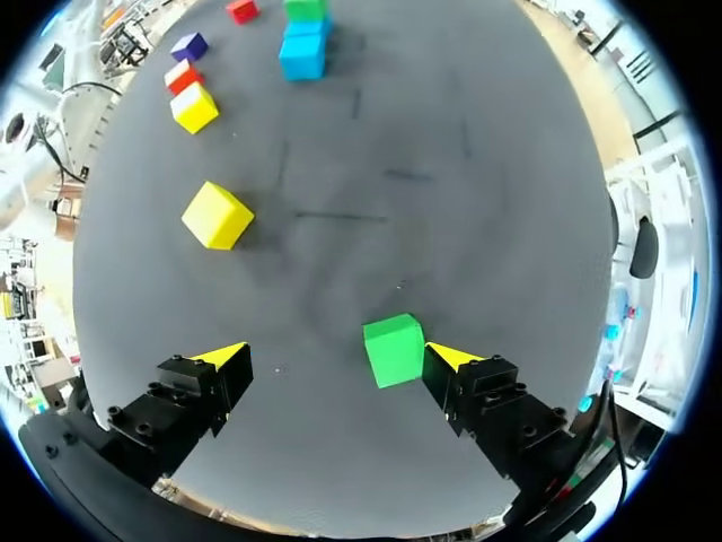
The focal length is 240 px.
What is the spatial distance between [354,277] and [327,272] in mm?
17

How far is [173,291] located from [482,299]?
23.2 centimetres

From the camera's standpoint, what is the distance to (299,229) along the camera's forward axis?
5.89 inches

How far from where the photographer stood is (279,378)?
5.84 inches

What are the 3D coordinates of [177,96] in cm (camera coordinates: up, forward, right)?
(14.4, 12.8, -14.5)

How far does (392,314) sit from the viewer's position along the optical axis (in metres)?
0.145

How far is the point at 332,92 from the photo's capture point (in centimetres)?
15.1

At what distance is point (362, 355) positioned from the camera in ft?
0.477

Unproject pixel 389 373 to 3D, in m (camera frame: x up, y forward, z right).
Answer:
(-0.057, 0.112, 0.023)

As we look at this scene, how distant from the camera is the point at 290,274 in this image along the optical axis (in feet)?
0.490

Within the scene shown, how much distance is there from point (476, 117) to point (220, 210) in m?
0.198

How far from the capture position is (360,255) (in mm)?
147

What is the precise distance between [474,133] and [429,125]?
0.124 ft

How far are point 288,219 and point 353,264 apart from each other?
0.169 ft

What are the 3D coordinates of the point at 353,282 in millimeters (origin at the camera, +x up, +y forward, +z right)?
(-12, 147, 5)

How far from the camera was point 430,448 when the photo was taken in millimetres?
141

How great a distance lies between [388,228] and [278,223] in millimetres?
71

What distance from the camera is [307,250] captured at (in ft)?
0.488
